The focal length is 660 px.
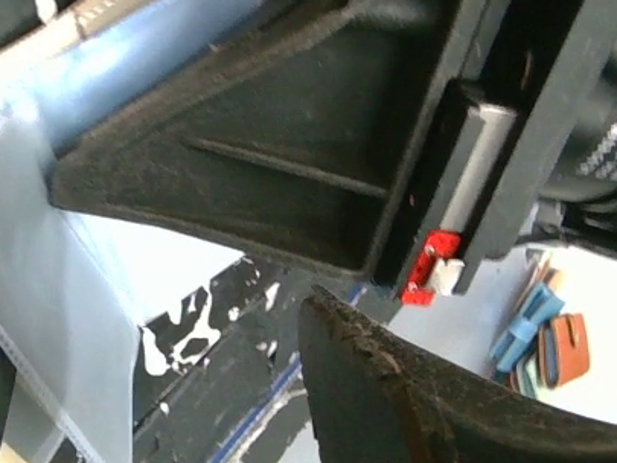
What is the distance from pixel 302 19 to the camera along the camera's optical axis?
14.4 centimetres

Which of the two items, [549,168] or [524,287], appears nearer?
[549,168]

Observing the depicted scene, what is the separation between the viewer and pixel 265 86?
14.7 cm

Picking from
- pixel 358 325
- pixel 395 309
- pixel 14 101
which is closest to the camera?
pixel 358 325

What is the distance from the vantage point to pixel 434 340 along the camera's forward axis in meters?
0.578

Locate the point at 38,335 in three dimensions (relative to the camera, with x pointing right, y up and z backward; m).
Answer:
(-0.057, -0.022, -0.132)

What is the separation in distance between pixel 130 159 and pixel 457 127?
0.234ft

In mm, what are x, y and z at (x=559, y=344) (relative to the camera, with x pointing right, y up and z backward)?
(279, -129, -833)

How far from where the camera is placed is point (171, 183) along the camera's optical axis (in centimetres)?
15.5

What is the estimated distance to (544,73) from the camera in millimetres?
139

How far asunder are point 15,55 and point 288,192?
7.2cm

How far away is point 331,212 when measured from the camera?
6.48 inches

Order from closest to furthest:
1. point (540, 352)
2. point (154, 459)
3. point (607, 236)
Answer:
point (154, 459) → point (607, 236) → point (540, 352)

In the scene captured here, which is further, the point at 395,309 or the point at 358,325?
the point at 395,309

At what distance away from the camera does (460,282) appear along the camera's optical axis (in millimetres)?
161

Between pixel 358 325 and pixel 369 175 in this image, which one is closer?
pixel 358 325

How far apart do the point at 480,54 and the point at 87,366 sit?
113 mm

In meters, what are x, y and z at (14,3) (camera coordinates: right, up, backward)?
(-0.066, 0.052, -0.138)

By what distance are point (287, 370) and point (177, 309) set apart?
120 mm

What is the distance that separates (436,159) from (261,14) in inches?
2.18

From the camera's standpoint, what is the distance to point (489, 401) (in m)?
0.086

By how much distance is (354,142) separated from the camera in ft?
0.516

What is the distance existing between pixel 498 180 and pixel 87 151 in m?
0.090
